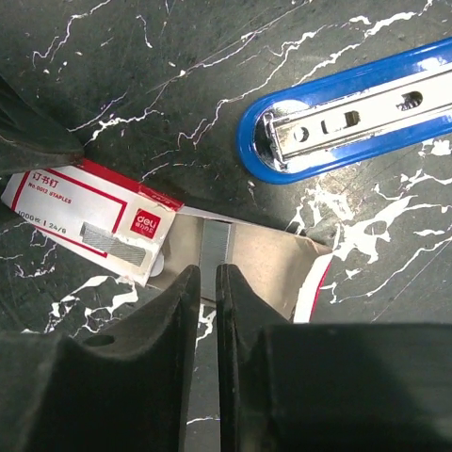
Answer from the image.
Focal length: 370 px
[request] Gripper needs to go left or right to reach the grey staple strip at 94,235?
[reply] Left
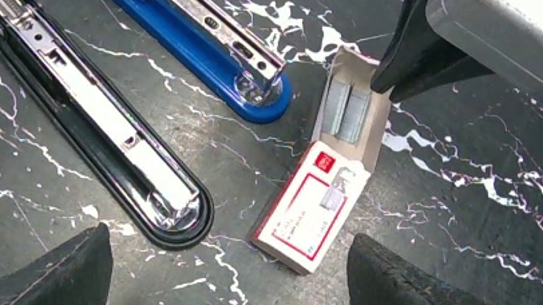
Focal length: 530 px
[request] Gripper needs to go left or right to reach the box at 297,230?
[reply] Right
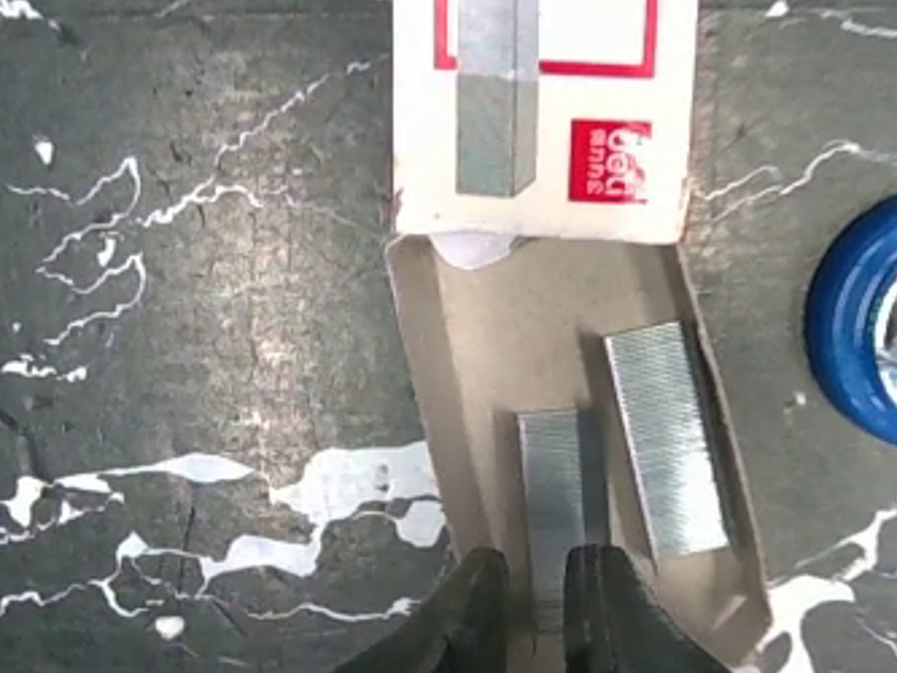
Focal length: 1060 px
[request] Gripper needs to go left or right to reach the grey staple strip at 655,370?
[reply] Right
